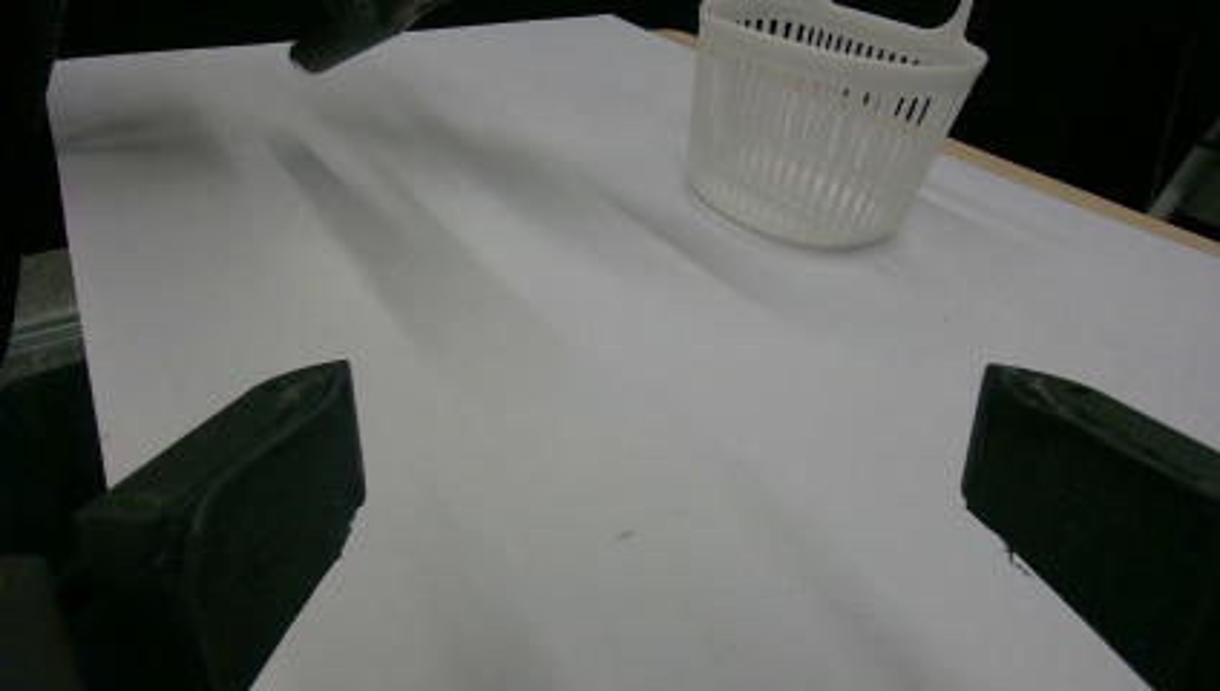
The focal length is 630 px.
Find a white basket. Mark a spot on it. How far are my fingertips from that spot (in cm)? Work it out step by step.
Where the fingertips would meet: at (658, 381), depth ≈ 11.2 cm
White basket: at (832, 87), depth ≈ 27.6 cm
Ahead = object depth - fingertip depth = 27.6 - 11.2 = 16.4 cm
Right of the fingertips ≈ 9.0 cm
Down from the fingertips ≈ -12.0 cm
Distance = √(ahead² + right² + down²) = √(16.4² + 9.0² + (-12.0)²) = 22.2 cm
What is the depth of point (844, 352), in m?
0.265
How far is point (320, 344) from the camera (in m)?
0.245
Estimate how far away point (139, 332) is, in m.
0.242
